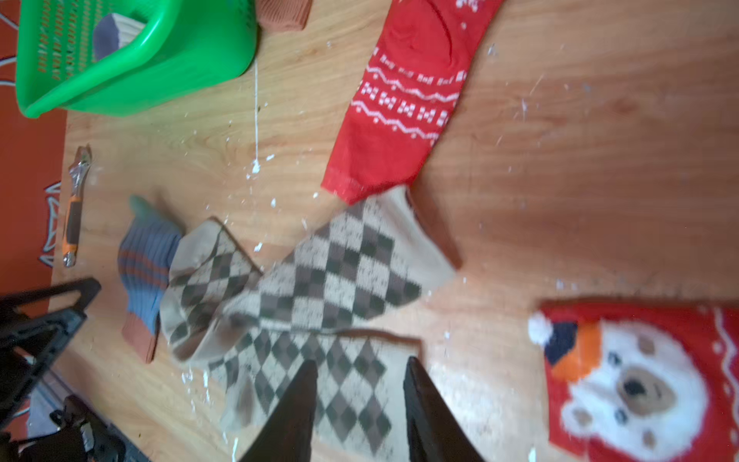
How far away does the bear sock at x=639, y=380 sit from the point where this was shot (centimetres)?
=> Approximately 12.4 centimetres.
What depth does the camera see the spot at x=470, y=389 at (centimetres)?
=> The spot at x=470, y=389 sits about 16.7 centimetres away.
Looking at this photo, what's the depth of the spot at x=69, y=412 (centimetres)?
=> Around 41.5 centimetres.
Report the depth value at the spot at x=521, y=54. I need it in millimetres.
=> I'd say 164 millimetres.
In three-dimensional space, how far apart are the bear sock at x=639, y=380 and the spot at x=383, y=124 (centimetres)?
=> I'd say 19.8 centimetres.
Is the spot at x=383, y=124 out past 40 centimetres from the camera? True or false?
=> False.
